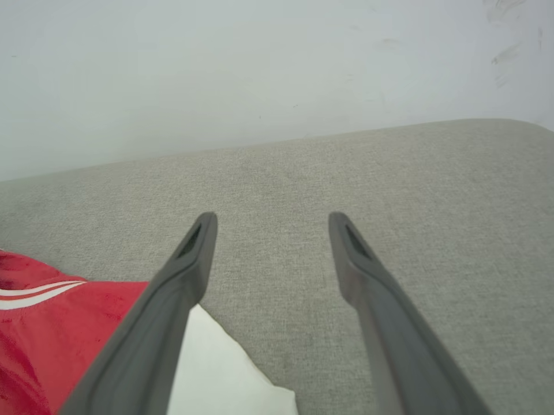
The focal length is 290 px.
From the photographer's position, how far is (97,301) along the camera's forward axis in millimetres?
212

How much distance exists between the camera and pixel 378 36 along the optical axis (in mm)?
454

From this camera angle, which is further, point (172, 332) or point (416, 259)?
point (416, 259)

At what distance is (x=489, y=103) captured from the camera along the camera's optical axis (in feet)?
1.717

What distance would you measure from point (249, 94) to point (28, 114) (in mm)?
454

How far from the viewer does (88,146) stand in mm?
585

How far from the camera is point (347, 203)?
27.3cm

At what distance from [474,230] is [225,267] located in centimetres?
20.7

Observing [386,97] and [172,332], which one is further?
[386,97]

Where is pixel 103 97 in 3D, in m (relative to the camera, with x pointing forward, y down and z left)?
(0.518, -0.211, 0.332)

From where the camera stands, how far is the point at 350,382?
166 mm

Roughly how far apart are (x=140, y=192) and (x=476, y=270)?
34.6 cm

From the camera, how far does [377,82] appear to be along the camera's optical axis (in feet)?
1.645

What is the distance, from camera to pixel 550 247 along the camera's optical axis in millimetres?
214

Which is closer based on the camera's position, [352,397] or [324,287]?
[352,397]

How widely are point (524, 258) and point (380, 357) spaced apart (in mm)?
216

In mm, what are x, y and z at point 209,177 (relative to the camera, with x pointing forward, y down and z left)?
(344, -38, 84)
